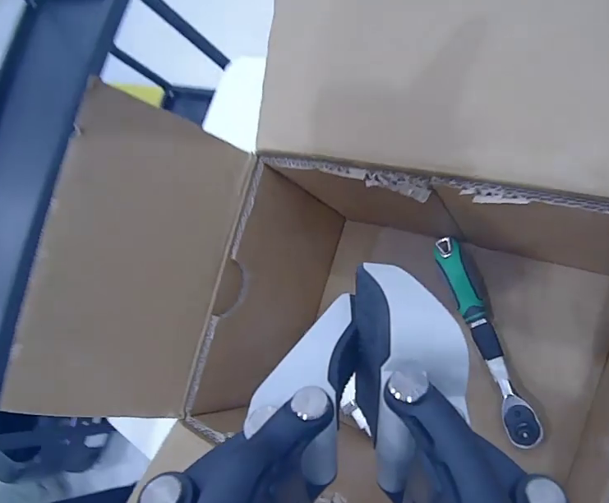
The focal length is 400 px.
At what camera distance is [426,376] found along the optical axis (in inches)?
2.93

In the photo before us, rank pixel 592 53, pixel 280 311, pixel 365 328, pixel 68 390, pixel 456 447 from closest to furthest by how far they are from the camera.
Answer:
pixel 456 447 → pixel 365 328 → pixel 592 53 → pixel 68 390 → pixel 280 311

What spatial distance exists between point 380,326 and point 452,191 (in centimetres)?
19.1

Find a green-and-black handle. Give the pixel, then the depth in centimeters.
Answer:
(486, 338), 32.8 centimeters

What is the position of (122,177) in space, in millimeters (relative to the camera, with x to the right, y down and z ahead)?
(-125, -49, 293)

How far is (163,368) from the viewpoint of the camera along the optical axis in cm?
32.5

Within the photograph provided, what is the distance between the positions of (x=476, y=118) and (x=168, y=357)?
0.284 m

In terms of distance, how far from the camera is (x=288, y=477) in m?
0.076

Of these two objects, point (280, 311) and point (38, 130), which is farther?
point (38, 130)

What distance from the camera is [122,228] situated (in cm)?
29.8

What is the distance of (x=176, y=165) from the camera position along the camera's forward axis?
1.012 feet

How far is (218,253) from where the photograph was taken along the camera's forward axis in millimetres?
334

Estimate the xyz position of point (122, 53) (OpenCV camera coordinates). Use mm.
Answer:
(-429, -459, 1007)

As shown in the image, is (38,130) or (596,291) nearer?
(596,291)

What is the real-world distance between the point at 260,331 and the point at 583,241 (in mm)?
282

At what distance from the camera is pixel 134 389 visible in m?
0.316

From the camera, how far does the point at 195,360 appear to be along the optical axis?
1.106ft

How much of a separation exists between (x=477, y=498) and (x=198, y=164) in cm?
29.8
